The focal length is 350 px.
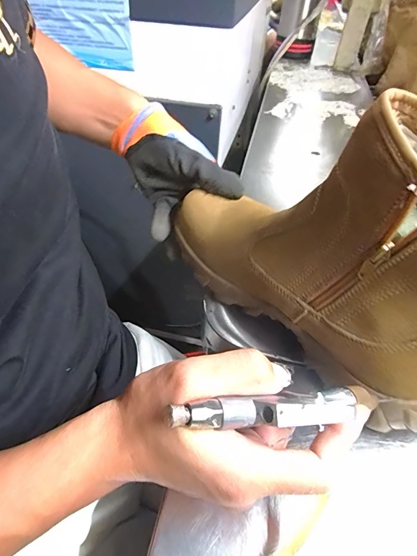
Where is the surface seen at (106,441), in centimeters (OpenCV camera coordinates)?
(-5.2, 8.3, 17.4)

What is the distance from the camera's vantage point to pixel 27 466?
0.542 feet

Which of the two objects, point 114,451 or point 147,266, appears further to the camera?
point 147,266

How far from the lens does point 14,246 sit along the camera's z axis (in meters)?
0.20

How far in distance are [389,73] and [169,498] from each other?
104.1 cm

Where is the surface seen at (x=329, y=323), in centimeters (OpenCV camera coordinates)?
(8.0, 3.1, 23.8)

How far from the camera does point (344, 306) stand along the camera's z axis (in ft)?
0.75

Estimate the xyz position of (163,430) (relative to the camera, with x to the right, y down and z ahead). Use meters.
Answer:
(-0.021, 0.072, 0.161)

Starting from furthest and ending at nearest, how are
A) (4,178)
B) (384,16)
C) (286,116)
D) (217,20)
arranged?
1. (384,16)
2. (286,116)
3. (217,20)
4. (4,178)

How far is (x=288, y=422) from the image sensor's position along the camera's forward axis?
154 mm

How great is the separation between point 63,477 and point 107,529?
174 mm

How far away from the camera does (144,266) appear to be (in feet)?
3.55

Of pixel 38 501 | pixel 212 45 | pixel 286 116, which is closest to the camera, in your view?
pixel 38 501

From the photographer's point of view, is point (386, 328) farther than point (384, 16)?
No

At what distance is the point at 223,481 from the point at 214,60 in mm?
1262

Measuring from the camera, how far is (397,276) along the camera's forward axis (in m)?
0.20

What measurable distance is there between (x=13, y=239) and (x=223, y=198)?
0.19 meters

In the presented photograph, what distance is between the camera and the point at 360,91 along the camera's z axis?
2.898ft

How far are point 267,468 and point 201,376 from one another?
0.05m

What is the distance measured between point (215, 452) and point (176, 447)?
0.058 feet

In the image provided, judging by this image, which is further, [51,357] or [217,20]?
[217,20]

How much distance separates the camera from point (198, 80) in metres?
1.16

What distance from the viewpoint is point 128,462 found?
169 millimetres
